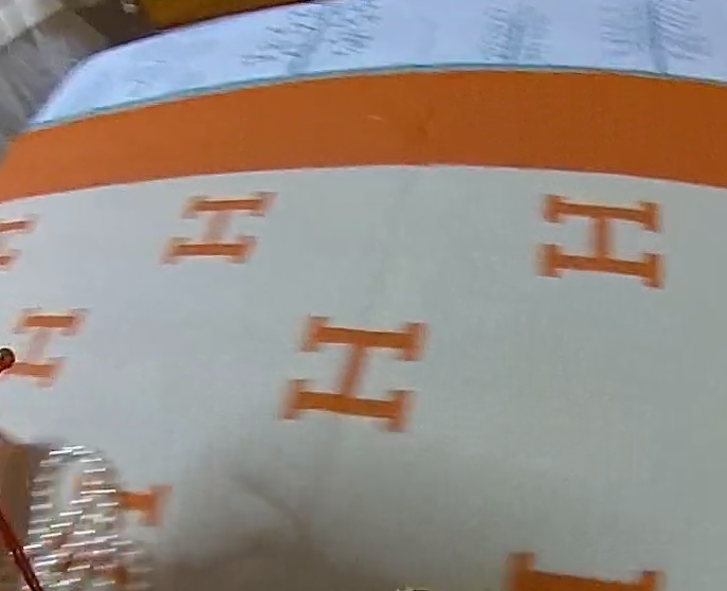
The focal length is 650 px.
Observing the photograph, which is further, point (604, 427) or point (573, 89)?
point (573, 89)

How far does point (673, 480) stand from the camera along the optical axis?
0.177 metres

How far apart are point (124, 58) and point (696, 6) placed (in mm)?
416

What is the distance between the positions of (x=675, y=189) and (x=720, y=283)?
0.052 m

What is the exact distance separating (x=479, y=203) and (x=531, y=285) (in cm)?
4.9

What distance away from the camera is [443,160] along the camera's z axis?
0.290m

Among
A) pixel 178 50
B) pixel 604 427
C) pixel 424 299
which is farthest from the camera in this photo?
pixel 178 50

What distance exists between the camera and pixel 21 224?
14.74 inches

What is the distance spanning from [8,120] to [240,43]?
1.183 m

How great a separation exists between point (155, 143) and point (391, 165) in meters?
0.162

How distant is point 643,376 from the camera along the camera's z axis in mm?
201

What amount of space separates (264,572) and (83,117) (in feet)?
1.226

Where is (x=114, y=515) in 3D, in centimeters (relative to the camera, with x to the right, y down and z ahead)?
(-9.7, 7.9, 22.5)

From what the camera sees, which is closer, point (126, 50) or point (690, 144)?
point (690, 144)

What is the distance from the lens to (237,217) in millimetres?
305

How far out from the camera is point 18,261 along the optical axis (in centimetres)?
35.0

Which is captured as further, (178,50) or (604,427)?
(178,50)

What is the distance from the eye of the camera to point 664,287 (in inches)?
8.66

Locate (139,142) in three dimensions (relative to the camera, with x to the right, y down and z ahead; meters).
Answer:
(-0.139, -0.100, 0.381)

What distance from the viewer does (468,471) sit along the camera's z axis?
0.198 m

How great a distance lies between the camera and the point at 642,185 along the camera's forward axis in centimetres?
25.2

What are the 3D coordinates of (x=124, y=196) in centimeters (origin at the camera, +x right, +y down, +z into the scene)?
(-13.4, -6.1, 34.9)

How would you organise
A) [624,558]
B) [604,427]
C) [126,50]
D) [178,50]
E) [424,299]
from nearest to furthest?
[624,558] < [604,427] < [424,299] < [178,50] < [126,50]
